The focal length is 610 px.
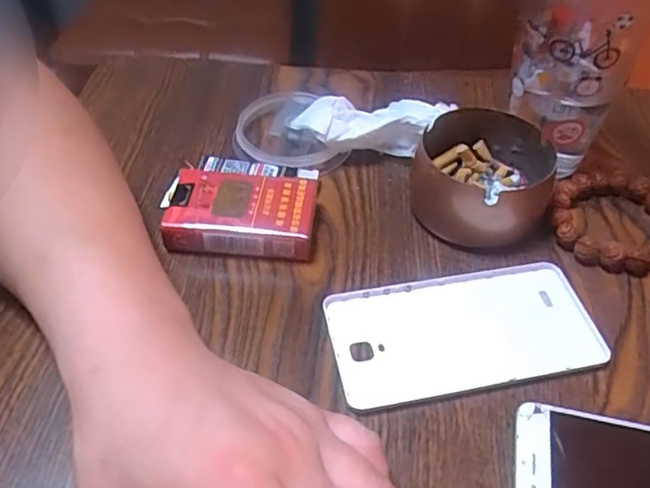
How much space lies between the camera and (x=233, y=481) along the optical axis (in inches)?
8.34

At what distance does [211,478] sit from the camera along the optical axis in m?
0.212

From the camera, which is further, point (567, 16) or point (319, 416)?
point (567, 16)

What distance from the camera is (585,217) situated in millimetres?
397

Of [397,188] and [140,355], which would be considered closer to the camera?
[140,355]

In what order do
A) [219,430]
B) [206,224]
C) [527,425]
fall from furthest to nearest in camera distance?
[206,224] → [527,425] → [219,430]

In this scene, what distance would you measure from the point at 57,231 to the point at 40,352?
0.073 meters

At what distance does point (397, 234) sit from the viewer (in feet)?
1.263

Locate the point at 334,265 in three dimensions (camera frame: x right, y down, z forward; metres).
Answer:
(0.006, 0.013, 0.372)

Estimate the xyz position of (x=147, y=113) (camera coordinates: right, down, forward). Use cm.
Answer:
(-13.8, -10.2, 48.0)

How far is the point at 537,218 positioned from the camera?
37.1cm

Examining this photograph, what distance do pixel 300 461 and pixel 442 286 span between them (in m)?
0.156

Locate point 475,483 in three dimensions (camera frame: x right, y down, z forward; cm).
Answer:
(6.9, 11.0, 27.7)

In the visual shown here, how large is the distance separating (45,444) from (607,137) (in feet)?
1.350

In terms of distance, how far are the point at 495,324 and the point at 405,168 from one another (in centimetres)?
13.3

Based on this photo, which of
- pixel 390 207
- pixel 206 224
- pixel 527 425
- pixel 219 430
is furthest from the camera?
pixel 390 207

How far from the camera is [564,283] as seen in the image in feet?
1.155

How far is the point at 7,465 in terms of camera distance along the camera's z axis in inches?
11.11

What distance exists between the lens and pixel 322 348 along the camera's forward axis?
12.87 inches

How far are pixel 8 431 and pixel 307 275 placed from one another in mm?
171

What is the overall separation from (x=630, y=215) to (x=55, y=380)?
36.3cm

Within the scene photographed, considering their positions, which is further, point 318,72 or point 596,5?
point 318,72

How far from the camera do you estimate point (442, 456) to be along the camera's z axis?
0.287 metres
